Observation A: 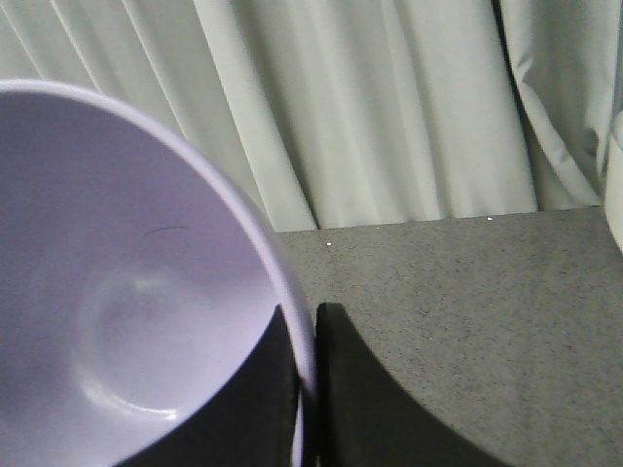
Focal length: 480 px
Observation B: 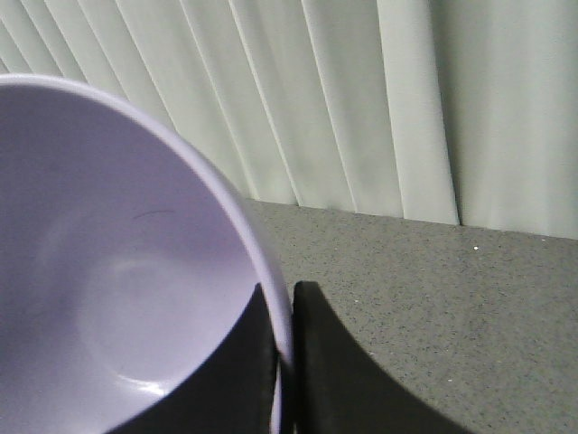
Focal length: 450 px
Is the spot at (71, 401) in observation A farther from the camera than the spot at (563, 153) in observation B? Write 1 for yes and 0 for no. 0
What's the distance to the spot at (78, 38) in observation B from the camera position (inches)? Approx. 36.4 inches
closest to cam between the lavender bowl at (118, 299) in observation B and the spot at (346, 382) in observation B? The spot at (346, 382) in observation B
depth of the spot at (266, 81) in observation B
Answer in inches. Approx. 29.3 inches
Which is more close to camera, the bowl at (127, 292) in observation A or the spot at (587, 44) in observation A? The bowl at (127, 292) in observation A
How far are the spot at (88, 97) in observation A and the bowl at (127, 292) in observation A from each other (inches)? Approx. 3.2 inches
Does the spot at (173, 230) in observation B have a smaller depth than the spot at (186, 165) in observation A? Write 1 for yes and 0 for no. 0
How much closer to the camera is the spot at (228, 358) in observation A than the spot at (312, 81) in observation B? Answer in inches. 21.9 inches
